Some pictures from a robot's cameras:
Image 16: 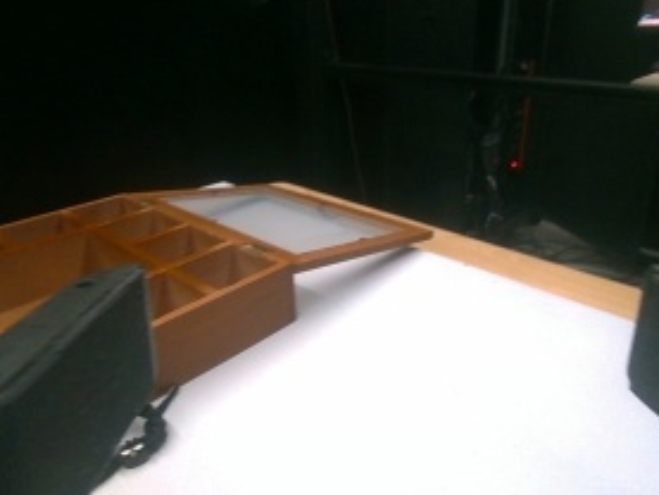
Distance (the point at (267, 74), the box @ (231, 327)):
134 centimetres
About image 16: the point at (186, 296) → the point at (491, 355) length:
22 centimetres
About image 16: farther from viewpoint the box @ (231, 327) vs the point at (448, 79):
the point at (448, 79)
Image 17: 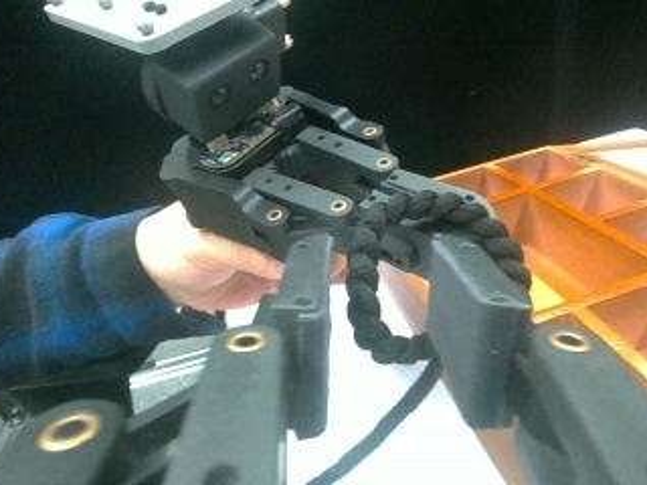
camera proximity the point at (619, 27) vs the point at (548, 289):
the point at (548, 289)
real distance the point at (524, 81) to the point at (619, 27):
30 centimetres
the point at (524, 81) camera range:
119 centimetres
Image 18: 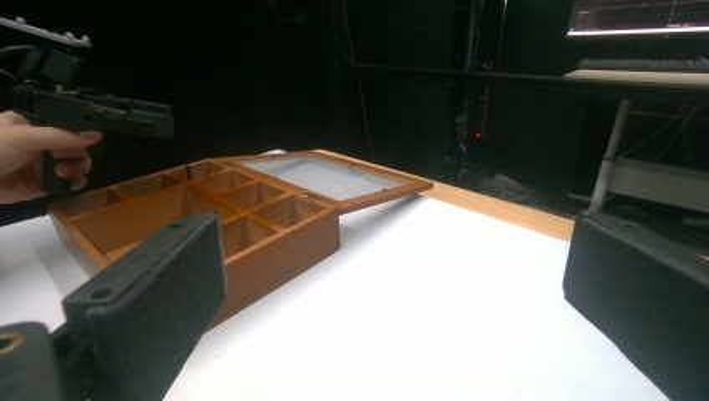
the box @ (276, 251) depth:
32 centimetres
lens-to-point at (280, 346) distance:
27 centimetres
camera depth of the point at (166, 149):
121 centimetres
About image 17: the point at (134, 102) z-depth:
98 centimetres
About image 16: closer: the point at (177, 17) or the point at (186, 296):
the point at (186, 296)
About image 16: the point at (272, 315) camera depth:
38 centimetres
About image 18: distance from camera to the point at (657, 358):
7 centimetres
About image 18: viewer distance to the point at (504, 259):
37 centimetres
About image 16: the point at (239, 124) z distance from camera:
155 centimetres
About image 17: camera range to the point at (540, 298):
30 centimetres
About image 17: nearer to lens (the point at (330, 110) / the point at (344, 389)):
the point at (330, 110)
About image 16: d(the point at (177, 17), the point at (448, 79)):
70 centimetres
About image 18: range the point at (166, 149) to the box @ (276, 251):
107 centimetres
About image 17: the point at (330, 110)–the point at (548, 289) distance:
21 centimetres
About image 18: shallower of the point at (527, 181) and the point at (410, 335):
the point at (410, 335)
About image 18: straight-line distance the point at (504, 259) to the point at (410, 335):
15 centimetres
